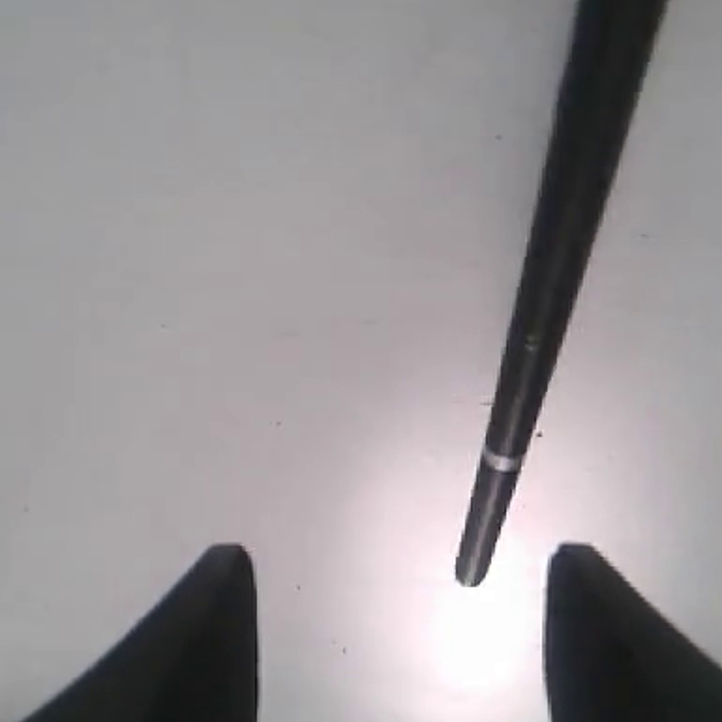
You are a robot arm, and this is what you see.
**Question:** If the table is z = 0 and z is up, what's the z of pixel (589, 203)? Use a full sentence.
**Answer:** Relative to the table, the height of pixel (589, 203) is 2.1 cm.

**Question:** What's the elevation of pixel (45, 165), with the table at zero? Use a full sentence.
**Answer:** Relative to the table, the height of pixel (45, 165) is 0.0 cm.

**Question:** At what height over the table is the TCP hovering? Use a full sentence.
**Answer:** The fingertips are 8.9 cm off the table.

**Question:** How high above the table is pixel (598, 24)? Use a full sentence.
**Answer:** Measured up from the table, pixel (598, 24) is at 2.0 cm.

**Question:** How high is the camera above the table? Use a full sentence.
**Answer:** The camera is 13.9 cm above the table.

